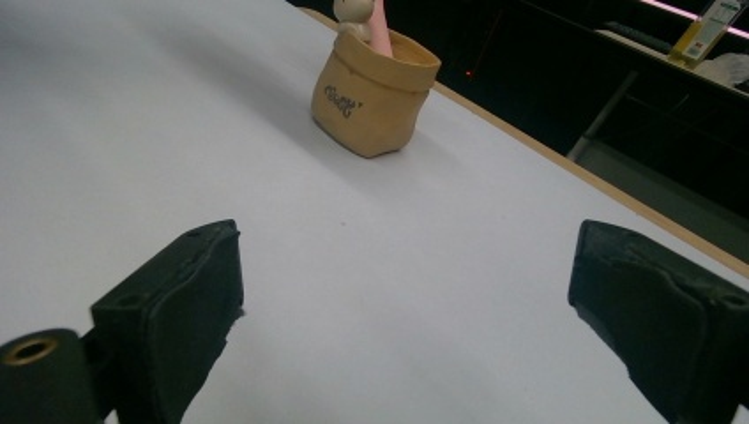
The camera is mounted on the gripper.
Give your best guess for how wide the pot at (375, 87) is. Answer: Maybe 0.078 meters.
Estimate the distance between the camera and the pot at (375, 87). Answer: The depth is 0.260 meters.
